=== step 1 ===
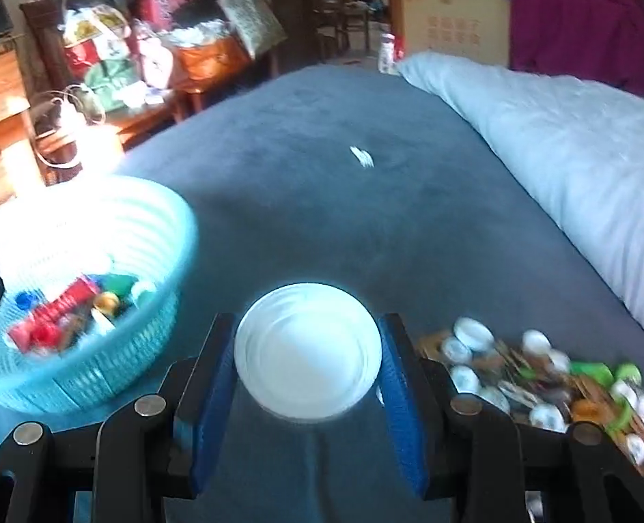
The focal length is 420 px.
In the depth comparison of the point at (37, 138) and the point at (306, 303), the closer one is the point at (306, 303).
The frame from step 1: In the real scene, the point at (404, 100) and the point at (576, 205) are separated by 0.621 m, point to point.
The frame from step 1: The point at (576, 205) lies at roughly 0.508 m from the camera.
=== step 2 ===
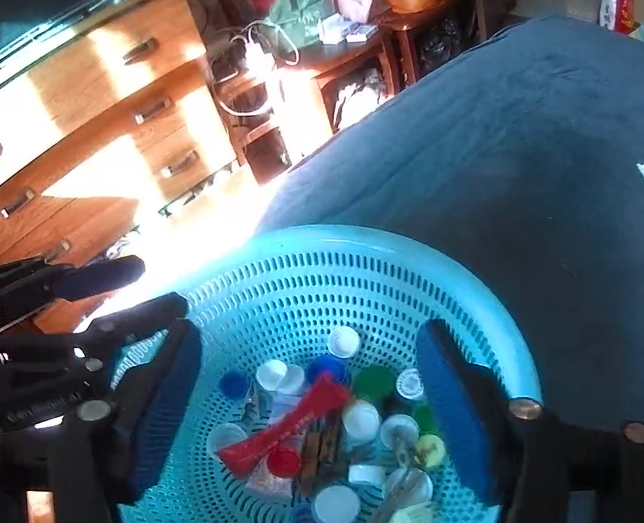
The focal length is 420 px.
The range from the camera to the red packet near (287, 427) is 0.343 m.
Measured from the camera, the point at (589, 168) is 0.507 m away.
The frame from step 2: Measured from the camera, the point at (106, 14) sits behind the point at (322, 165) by 0.129 m.
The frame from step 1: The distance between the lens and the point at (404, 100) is 1.009 m.
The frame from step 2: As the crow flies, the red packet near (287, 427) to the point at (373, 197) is 0.336 m.
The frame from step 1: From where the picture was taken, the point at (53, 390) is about 0.284 m away.
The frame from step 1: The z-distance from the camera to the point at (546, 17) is 1.161 m.
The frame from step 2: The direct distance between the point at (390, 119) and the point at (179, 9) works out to 0.594 m.
